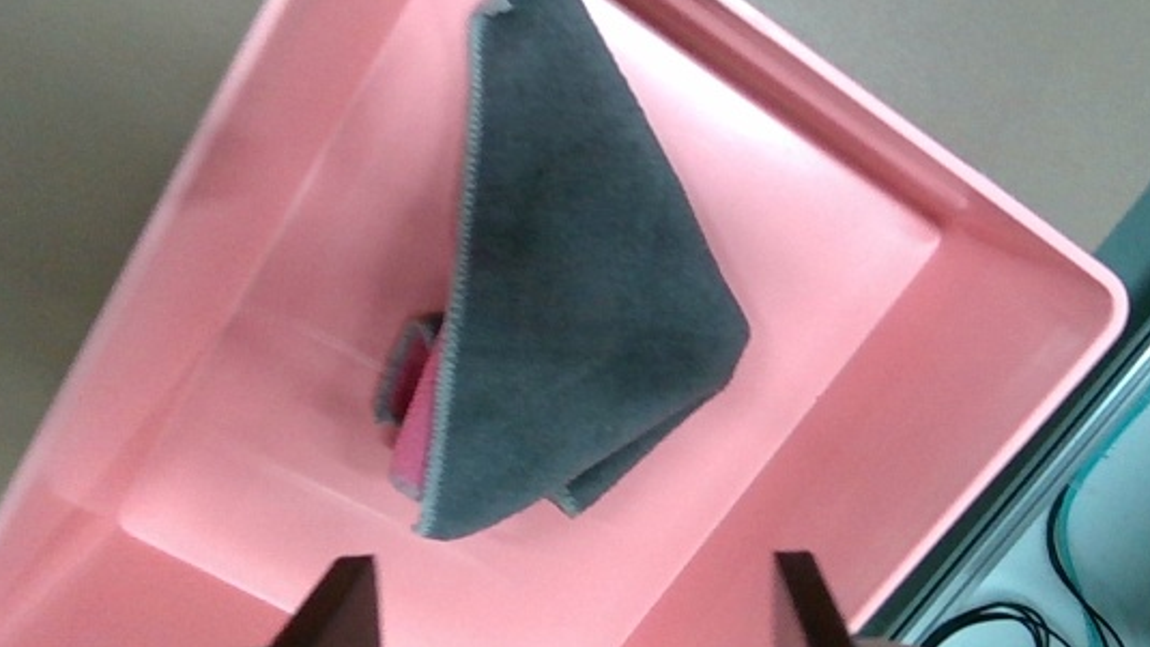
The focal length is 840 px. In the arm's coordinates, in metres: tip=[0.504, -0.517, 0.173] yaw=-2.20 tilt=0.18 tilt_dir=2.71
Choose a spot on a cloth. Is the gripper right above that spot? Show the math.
Cloth: pixel (577, 323)
Going straight down, the gripper lands at: (584, 315)
Gap right in the image: about -0.004 m
Gap up in the image: about -0.003 m
Image right, in the arm's axes = (cos(yaw), sin(yaw)) = (cos(-2.20), sin(-2.20)) = (-0.589, -0.808)
Image up, in the arm's axes = (-sin(yaw), cos(yaw)) = (0.808, -0.589)
Move = gap right * image right + gap up * image up = -0.004 * (-0.589, -0.808) + (-0.003) * (0.808, -0.589) = (0.000, 0.005) m
New position = tip + move = (0.504, -0.517) + (0.000, 0.005) = (0.504, -0.512) m
Distance to move = sqrt(0.000^2 + 0.005^2) = 0.005 m
Lined up (within 0.02 m)? 0.005 < 0.02, so yes
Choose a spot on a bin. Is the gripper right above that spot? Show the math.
Bin: pixel (282, 162)
Going straight down, the gripper lands at: (584, 315)
Gap right in the image: about -0.100 m
Gap up in the image: about 0.061 m
Image right, in the arm's axes = (cos(yaw), sin(yaw)) = (cos(-2.20), sin(-2.20)) = (-0.589, -0.808)
Image up, in the arm's axes = (-sin(yaw), cos(yaw)) = (0.808, -0.589)
Move = gap right * image right + gap up * image up = -0.100 * (-0.589, -0.808) + 0.061 * (0.808, -0.589) = (0.108, 0.045) m
New position = tip + move = (0.504, -0.517) + (0.108, 0.045) = (0.612, -0.472) m
Distance to move = sqrt(0.108^2 + 0.045^2) = 0.117 m
Lined up (within 0.02 m)? 0.117 >= 0.02, so no
